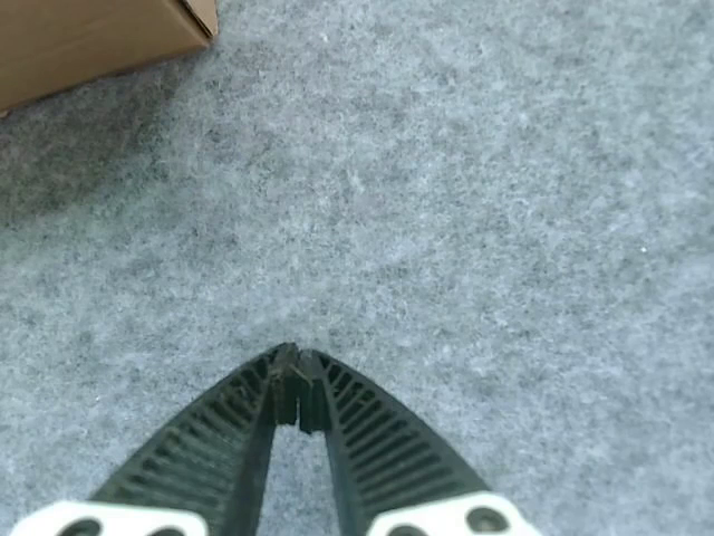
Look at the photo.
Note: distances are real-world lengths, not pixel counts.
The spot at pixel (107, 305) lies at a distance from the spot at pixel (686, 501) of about 16 centimeters.
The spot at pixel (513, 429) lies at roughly 13 centimeters from the camera.
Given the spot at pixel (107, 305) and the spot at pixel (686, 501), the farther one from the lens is the spot at pixel (107, 305).
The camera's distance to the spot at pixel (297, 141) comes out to 15 centimeters.
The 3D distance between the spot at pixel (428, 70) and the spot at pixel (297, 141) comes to 4 centimeters.
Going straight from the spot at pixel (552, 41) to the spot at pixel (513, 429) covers 10 centimeters.
